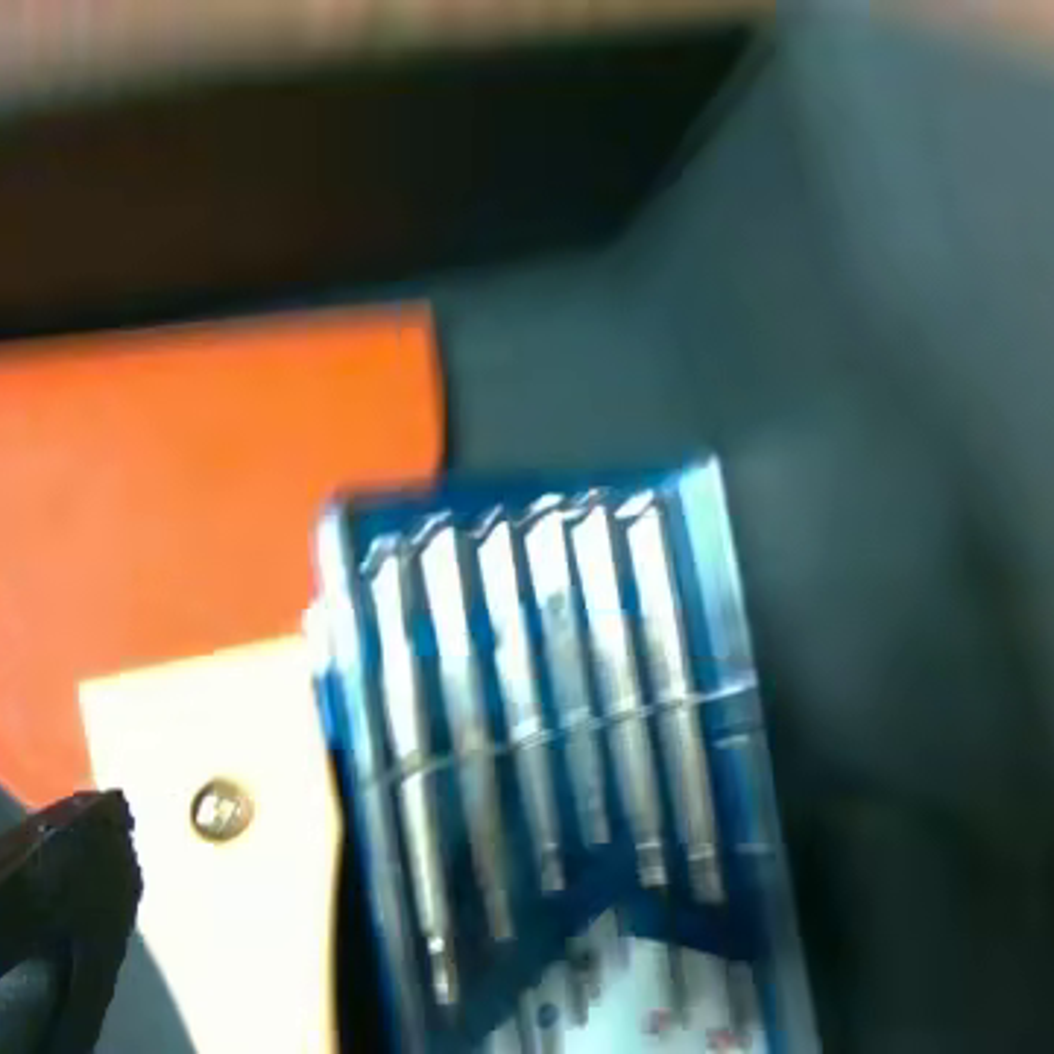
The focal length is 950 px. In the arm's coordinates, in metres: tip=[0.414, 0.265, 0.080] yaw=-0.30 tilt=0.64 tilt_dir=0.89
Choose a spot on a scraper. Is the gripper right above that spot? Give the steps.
Scraper: pixel (118, 502)
Spot straight below the gripper: (461, 782)
Gap right in the image: about -0.061 m
Gap up in the image: about 0.049 m
Image right, in the arm's axes = (cos(yaw), sin(yaw)) = (cos(-0.30), sin(-0.30)) = (0.955, -0.296)
Image up, in the arm's axes = (-sin(yaw), cos(yaw)) = (0.296, 0.955)
Move = gap right * image right + gap up * image up = -0.061 * (0.955, -0.296) + 0.049 * (0.296, 0.955) = (-0.044, 0.065) m
Target = tip + move = (0.414, 0.265) + (-0.044, 0.065) = (0.370, 0.330) m
Distance to move = sqrt((-0.044)^2 + 0.065^2) = 0.078 m
Lined up (within 0.02 m)? 0.078 >= 0.02, so no
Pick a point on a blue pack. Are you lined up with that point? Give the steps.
Blue pack: pixel (543, 730)
Spot straight below the gripper: (461, 782)
Gap right in the image: about 0.015 m
Gap up in the image: about 0.009 m
Image right, in the arm's axes = (cos(yaw), sin(yaw)) = (cos(-0.30), sin(-0.30)) = (0.955, -0.296)
Image up, in the arm's axes = (-sin(yaw), cos(yaw)) = (0.296, 0.955)
Move = gap right * image right + gap up * image up = 0.015 * (0.955, -0.296) + 0.009 * (0.296, 0.955) = (0.017, 0.004) m
Target = tip + move = (0.414, 0.265) + (0.017, 0.004) = (0.431, 0.269) m
Distance to move = sqrt(0.017^2 + 0.004^2) = 0.017 m
Lined up (within 0.02 m)? 0.017 < 0.02, so yes
